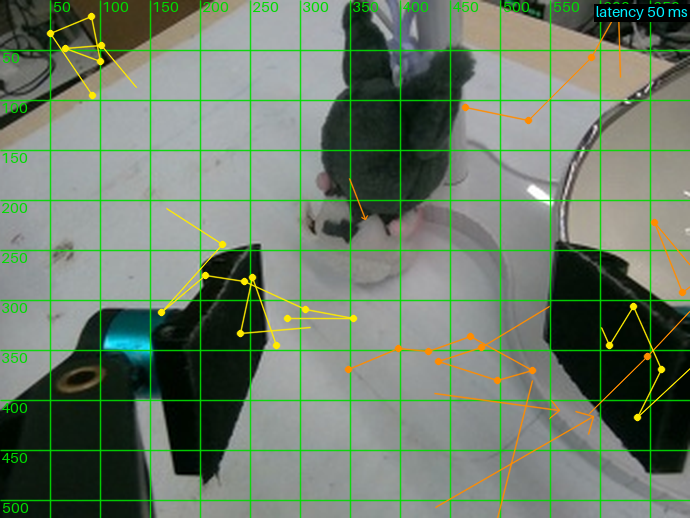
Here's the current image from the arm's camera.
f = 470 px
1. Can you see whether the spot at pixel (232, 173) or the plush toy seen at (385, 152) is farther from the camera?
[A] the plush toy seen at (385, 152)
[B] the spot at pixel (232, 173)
[B] the spot at pixel (232, 173)
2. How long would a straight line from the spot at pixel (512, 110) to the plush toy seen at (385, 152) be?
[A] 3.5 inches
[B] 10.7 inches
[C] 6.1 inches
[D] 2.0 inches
[C] 6.1 inches
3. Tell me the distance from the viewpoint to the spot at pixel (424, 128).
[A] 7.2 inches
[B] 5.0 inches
[A] 7.2 inches
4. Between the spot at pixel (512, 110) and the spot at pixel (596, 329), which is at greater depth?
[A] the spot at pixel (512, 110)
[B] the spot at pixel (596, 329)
[A] the spot at pixel (512, 110)
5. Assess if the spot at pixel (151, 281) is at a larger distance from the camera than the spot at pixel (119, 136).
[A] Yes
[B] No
[B] No
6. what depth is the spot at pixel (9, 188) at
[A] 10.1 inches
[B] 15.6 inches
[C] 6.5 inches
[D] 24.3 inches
[B] 15.6 inches
